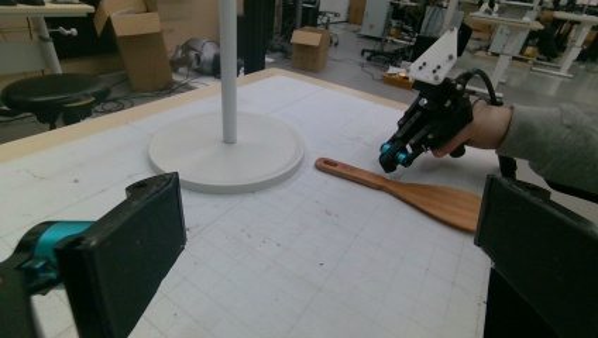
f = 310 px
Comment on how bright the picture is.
The picture is a bit dim, but the main objects are still easy to make out.
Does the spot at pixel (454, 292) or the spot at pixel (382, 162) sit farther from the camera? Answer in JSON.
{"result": "spot at pixel (382, 162)"}
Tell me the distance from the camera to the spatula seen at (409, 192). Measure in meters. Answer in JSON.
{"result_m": 0.376}
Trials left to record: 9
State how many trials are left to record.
9 trials
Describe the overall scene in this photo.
A wooden spatula lies on a pale work surface beside a white pole with a round base. A person in a grey sleeve holds a black hand-held device over the surface, and black gripper jaws frame the view on both sides. Behind it is a cluttered room with cardboard boxes, a black stool and desks.
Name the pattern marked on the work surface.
A faint grid of lines
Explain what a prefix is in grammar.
A prefix is a group of letters added to the start of a word to change its meaning, like "un" in "unhappy".
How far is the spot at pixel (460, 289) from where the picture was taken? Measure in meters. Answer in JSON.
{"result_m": 0.270}
